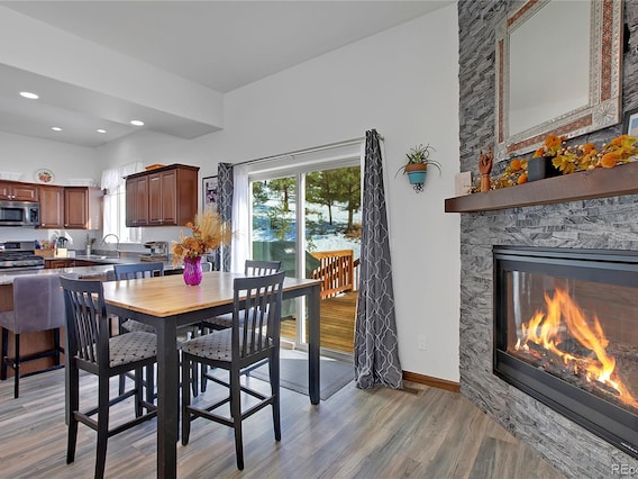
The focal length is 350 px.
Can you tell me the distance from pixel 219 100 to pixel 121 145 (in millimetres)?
2844

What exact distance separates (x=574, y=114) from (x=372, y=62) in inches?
75.6

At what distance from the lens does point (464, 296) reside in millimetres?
2685

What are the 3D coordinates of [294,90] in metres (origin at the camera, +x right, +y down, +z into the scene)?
(-0.26, -1.61, 3.77)

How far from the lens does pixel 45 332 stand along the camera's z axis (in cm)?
330

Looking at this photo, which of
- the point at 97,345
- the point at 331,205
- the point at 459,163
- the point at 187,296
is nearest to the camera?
the point at 97,345

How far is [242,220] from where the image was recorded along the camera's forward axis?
14.0 feet

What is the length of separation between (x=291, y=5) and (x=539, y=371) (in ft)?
10.3

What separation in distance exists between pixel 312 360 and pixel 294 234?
1.68 metres

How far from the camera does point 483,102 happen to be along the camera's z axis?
2.47 m

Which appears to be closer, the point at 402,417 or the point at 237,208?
the point at 402,417

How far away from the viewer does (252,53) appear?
3.52 meters

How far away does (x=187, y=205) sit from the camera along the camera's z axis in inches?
185

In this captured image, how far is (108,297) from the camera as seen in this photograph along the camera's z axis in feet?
6.98

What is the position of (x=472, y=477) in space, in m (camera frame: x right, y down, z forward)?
(0.81, 1.25, 1.83)

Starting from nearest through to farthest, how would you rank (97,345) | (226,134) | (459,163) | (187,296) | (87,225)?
(97,345), (187,296), (459,163), (226,134), (87,225)

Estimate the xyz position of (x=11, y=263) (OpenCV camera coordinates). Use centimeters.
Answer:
(-471, 37, 543)

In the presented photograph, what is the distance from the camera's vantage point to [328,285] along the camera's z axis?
3864 millimetres

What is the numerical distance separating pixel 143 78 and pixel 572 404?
4.49 metres

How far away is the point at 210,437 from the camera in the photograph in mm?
2207

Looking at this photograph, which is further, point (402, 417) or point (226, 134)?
point (226, 134)

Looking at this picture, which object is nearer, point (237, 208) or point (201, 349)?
point (201, 349)

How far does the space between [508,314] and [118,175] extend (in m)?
6.38
